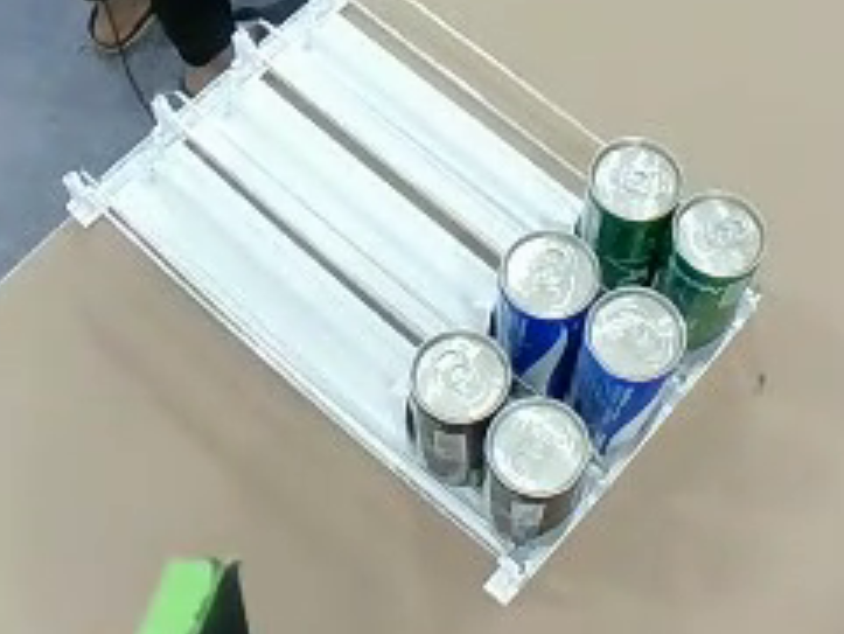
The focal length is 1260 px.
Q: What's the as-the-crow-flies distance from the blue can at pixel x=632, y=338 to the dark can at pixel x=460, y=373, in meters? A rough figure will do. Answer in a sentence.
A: Measured in 3D, the distance from the blue can at pixel x=632, y=338 to the dark can at pixel x=460, y=373 is 0.09 m.
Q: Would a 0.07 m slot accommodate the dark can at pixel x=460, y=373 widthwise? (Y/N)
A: Y
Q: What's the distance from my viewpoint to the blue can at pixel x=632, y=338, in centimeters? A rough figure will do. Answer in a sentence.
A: The blue can at pixel x=632, y=338 lies at roughly 63 cm from the camera.
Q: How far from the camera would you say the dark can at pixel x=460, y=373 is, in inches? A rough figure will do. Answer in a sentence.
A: From the viewpoint of this photo, the dark can at pixel x=460, y=373 is 25 in away.
